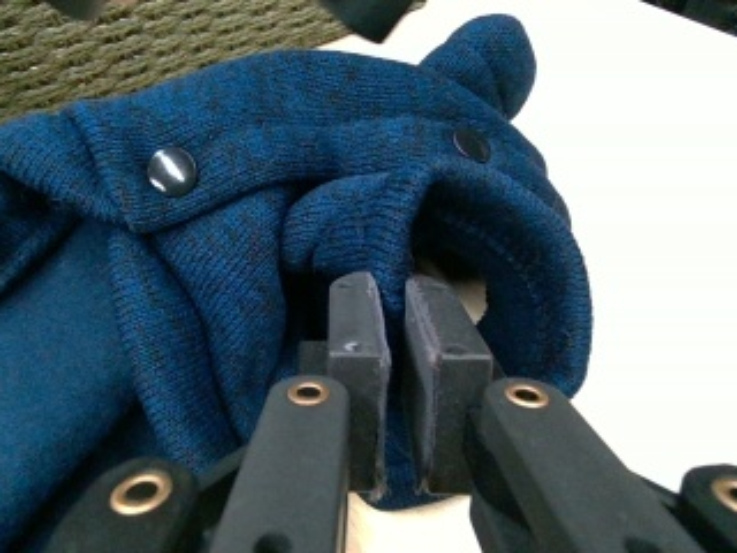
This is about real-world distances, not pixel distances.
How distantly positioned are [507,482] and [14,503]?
0.156m

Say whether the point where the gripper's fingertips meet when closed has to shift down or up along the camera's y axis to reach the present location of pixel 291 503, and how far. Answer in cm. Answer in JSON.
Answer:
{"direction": "down", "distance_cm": 1.7}

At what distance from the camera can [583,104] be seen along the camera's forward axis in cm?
31.5

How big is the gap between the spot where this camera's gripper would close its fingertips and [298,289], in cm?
4.2

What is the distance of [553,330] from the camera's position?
138 millimetres

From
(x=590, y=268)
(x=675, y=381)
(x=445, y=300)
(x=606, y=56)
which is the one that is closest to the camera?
(x=445, y=300)

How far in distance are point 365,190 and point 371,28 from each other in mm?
51

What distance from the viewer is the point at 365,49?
368mm

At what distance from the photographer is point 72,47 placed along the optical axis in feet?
0.898

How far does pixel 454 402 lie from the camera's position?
0.251ft

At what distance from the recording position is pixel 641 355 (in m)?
0.210

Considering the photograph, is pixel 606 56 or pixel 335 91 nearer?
pixel 335 91

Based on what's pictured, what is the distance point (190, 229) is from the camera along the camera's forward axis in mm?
120

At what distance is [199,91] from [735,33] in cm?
207.8

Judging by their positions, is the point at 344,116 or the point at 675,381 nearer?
the point at 344,116

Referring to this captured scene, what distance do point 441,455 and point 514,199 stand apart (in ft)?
0.212

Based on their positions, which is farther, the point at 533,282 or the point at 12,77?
the point at 12,77

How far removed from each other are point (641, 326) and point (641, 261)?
0.121 ft

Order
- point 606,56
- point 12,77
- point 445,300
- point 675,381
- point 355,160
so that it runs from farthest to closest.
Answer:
point 606,56 → point 12,77 → point 675,381 → point 355,160 → point 445,300

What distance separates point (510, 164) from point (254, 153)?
8.5cm

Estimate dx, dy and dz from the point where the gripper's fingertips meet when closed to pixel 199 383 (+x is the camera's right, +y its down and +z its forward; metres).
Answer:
(-0.046, 0.021, 0.015)

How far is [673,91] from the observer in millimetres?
323

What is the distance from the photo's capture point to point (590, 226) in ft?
0.831

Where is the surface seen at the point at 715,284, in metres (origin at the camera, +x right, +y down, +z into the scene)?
(0.154, 0.004, 0.231)

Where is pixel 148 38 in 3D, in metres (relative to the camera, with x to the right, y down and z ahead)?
(-0.134, -0.146, 0.296)

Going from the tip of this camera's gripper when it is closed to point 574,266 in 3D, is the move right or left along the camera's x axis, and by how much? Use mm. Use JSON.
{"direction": "right", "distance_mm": 50}

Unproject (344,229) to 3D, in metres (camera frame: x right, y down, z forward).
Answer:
(-0.006, -0.012, 0.123)
